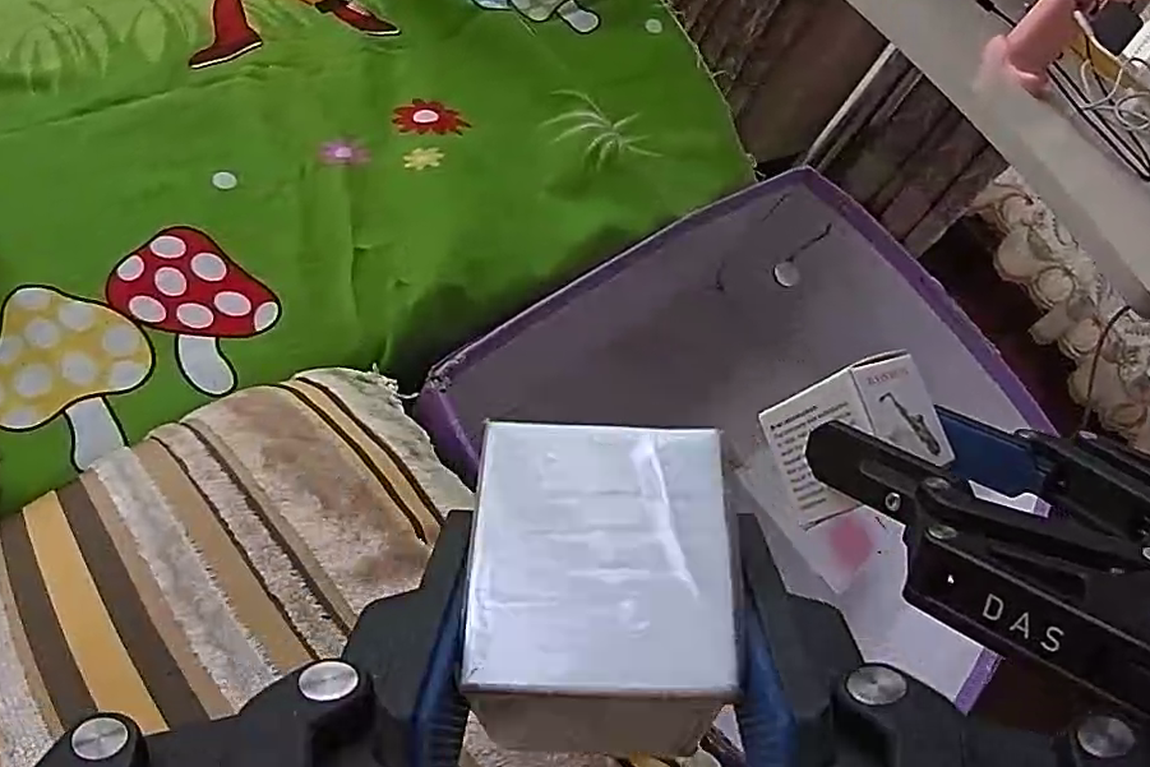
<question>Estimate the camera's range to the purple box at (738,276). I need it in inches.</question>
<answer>About 20.6 in</answer>
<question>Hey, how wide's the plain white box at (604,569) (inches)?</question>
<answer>About 1.4 in</answer>
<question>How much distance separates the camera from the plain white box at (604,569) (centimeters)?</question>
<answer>About 9.7 cm</answer>
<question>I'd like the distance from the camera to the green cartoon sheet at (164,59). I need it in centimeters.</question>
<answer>About 31.0 cm</answer>
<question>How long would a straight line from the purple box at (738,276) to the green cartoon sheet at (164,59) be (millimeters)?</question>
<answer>About 376 mm</answer>
